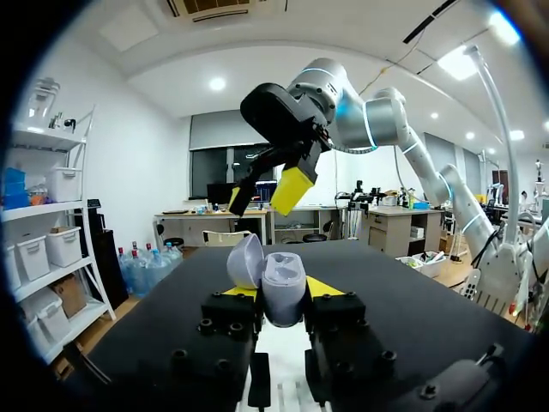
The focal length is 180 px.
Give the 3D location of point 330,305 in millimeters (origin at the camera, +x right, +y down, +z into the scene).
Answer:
(23, 46, 75)

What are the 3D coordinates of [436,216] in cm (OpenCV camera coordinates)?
(183.8, 8.5, 159.0)

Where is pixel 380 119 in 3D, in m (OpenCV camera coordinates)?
(0.179, -0.165, 0.267)

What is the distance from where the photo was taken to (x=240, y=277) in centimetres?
9.6

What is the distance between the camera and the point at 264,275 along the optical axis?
3.97 inches

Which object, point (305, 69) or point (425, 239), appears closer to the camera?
point (305, 69)

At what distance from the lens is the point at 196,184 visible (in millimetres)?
2939

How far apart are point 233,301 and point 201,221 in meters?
3.070

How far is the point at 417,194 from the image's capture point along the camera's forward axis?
108.86 inches

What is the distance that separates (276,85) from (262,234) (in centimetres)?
231.1

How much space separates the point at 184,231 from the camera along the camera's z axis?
2.821 m

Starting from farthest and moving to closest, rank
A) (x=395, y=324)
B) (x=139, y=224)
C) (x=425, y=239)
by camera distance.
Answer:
(x=139, y=224) → (x=425, y=239) → (x=395, y=324)

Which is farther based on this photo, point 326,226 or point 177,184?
point 177,184

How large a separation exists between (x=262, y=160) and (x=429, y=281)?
0.450m

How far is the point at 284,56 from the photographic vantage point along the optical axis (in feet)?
4.695

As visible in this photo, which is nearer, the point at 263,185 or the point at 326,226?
the point at 326,226

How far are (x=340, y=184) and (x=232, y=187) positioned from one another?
1752 millimetres

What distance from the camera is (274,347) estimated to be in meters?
0.193

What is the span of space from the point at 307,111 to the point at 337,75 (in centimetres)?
14.2

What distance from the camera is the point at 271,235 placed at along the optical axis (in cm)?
263.9

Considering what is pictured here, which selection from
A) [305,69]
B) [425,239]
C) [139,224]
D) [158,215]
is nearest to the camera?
[305,69]

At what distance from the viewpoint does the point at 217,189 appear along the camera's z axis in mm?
2666

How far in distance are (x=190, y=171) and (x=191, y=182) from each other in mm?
206
